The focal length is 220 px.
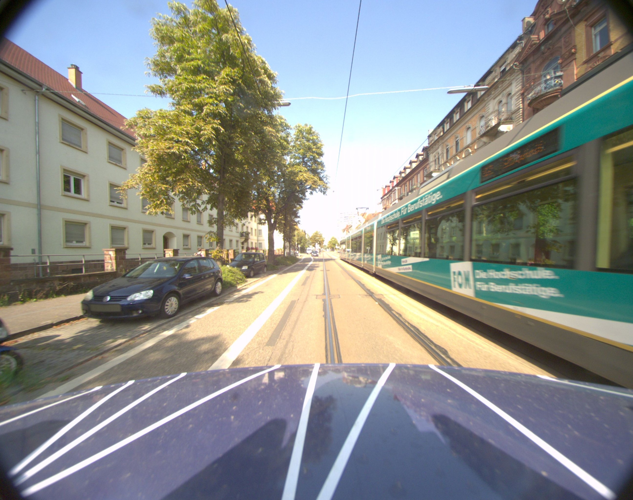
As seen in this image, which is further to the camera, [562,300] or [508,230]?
[508,230]

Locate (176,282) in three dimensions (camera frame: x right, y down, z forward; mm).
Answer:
(-3780, 801, 5940)

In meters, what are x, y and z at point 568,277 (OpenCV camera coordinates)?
(2.60, 0.26, 2.31)

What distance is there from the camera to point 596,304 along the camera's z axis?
6.77 ft

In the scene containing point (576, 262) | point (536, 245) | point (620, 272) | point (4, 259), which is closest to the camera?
point (620, 272)

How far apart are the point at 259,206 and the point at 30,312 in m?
13.5

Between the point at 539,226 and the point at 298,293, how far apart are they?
704 cm

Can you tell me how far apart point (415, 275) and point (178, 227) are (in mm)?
23992

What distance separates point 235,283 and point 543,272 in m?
10.4

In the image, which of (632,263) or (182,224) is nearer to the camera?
(632,263)

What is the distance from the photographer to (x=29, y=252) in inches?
442

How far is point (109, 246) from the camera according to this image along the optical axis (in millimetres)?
15372

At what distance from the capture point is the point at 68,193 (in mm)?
13121

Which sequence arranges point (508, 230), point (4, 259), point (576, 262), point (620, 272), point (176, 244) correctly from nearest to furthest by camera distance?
point (620, 272) < point (576, 262) < point (508, 230) < point (4, 259) < point (176, 244)

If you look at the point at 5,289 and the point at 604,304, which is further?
the point at 5,289

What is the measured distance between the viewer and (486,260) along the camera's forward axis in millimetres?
3778

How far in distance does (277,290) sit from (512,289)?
797cm

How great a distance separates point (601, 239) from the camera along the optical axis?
225cm

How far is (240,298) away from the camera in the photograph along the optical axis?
838 centimetres

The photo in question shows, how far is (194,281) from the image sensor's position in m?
6.66

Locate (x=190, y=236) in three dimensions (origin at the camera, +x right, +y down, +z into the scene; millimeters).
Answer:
(-14241, -1760, 24814)

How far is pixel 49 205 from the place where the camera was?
12.1m

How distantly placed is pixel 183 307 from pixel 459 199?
23.3ft
